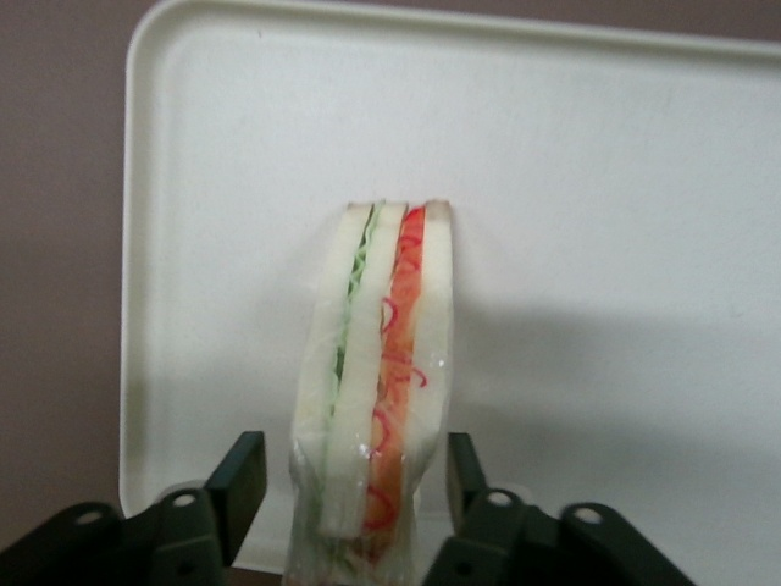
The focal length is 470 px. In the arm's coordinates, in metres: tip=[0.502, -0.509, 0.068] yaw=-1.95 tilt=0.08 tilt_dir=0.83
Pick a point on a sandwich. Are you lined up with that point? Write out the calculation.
Sandwich: at (372, 391)
Going straight down, the gripper lands at: (358, 450)
Offset right in the image ≈ 0.006 m
Offset up in the image ≈ 0.025 m
Image right, in the arm's axes = (cos(yaw), sin(yaw)) = (cos(-1.95), sin(-1.95)) = (-0.370, -0.929)
Image up, in the arm's axes = (-sin(yaw), cos(yaw)) = (0.929, -0.370)
Move = offset right × image right + offset up × image up = 0.006 × (-0.370, -0.929) + 0.025 × (0.929, -0.370) = (0.021, -0.015) m
Target = tip + move = (0.502, -0.509) + (0.021, -0.015) = (0.523, -0.524) m
Distance to move = √(0.021² + (-0.015)²) = 0.026 m
Lined up (within 0.02 m)? 0.026 ≥ 0.02, so no
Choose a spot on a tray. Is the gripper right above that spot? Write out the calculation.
Tray: at (609, 183)
Going straight down, the gripper lands at: (358, 450)
Offset right in the image ≈ 0.103 m
Offset up in the image ≈ 0.095 m
Image right, in the arm's axes = (cos(yaw), sin(yaw)) = (cos(-1.95), sin(-1.95)) = (-0.370, -0.929)
Image up, in the arm's axes = (-sin(yaw), cos(yaw)) = (0.929, -0.370)
Move = offset right × image right + offset up × image up = 0.103 × (-0.370, -0.929) + 0.095 × (0.929, -0.370) = (0.050, -0.131) m
Target = tip + move = (0.502, -0.509) + (0.050, -0.131) = (0.552, -0.640) m
Distance to move = √(0.050² + (-0.131)²) = 0.140 m
Lined up (within 0.02 m)? 0.140 ≥ 0.02, so no
